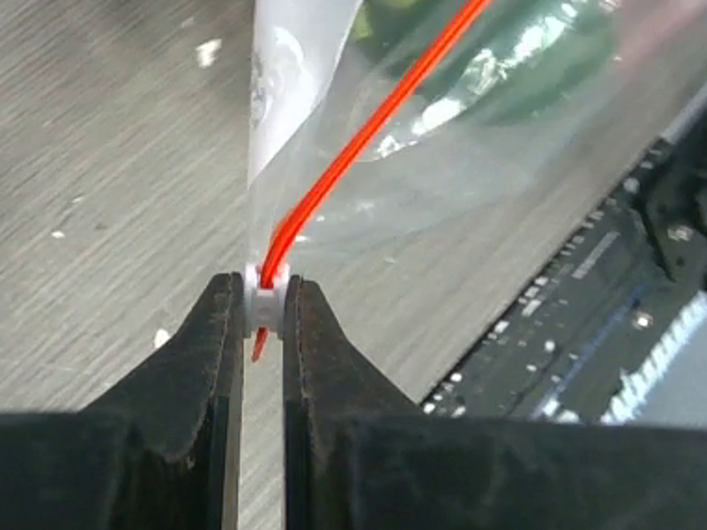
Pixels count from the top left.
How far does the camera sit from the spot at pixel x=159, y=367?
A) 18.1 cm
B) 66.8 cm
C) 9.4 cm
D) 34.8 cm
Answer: C)
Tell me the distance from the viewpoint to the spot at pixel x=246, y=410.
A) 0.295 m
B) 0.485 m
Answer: A)
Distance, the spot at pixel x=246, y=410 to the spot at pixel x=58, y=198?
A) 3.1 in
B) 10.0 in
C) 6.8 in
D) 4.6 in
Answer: D)
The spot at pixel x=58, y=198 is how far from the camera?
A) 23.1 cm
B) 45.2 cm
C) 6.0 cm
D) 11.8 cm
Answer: A)
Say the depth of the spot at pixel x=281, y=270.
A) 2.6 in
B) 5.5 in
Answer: B)
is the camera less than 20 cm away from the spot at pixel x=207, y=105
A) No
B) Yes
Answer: A)
